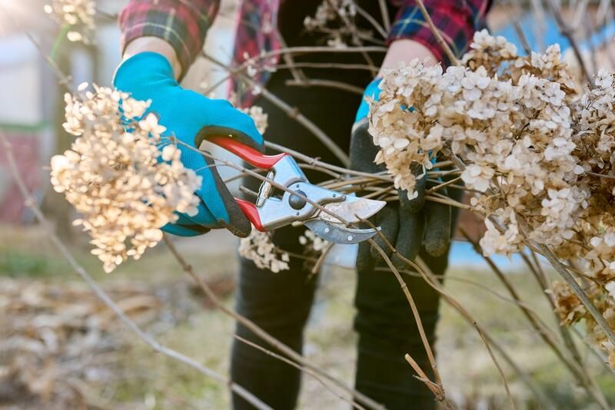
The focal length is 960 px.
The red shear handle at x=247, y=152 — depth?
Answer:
Approximately 99.0 cm.
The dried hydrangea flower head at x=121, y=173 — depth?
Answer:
Approximately 80.1 cm.
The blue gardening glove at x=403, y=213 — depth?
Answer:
Approximately 97.6 cm.
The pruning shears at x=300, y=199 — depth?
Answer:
Approximately 96.1 cm.
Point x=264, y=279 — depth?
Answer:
Approximately 138.2 cm.
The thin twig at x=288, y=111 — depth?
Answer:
Approximately 122.0 cm.
